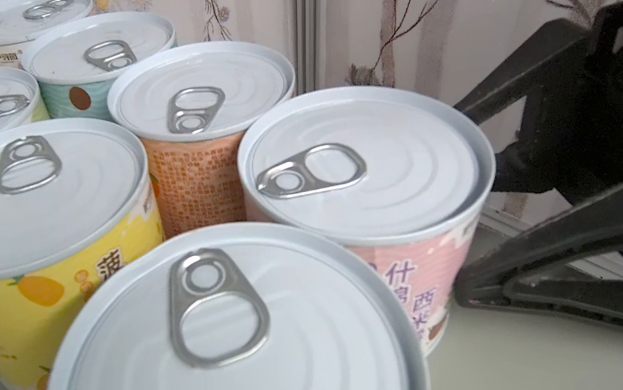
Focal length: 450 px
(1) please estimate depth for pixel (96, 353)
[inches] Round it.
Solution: 3
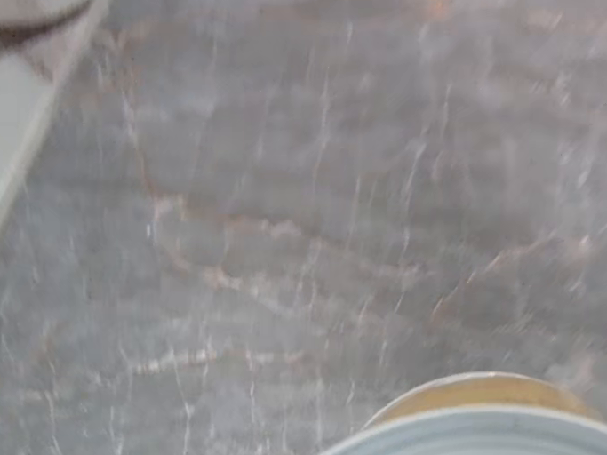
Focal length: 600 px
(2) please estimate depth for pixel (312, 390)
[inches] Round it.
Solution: 8
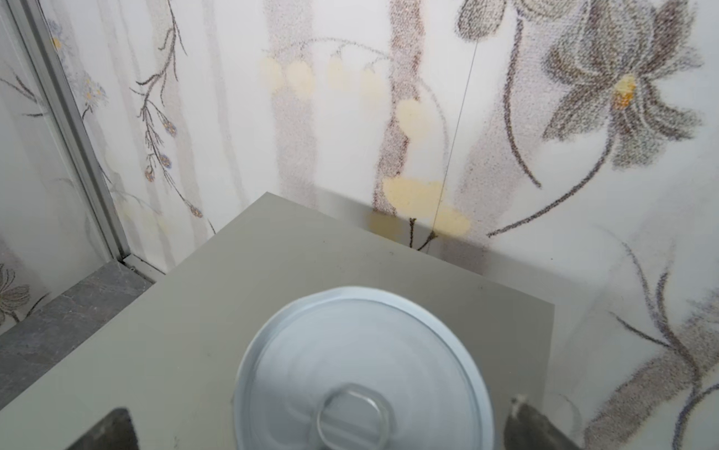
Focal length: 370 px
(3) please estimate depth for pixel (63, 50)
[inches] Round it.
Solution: 20
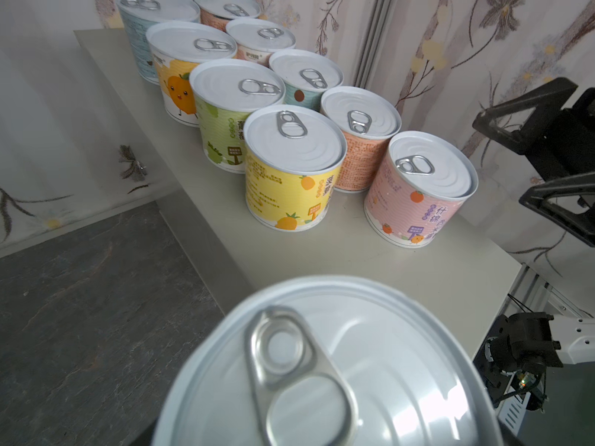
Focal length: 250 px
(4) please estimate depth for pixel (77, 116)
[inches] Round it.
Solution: 20
